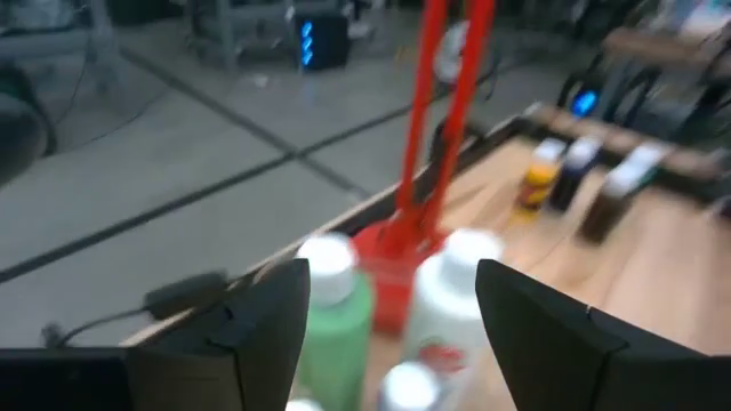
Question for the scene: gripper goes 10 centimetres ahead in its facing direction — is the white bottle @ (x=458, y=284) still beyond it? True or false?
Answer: false
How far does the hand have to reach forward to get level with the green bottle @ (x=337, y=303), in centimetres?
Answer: 6 centimetres
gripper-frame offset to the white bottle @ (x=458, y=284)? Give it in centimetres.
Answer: right by 4 centimetres, then down by 5 centimetres, then forward by 7 centimetres
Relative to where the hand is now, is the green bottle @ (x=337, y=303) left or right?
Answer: left
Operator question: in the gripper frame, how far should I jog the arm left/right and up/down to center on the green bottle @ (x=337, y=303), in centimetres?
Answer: left by 3 centimetres, then down by 5 centimetres
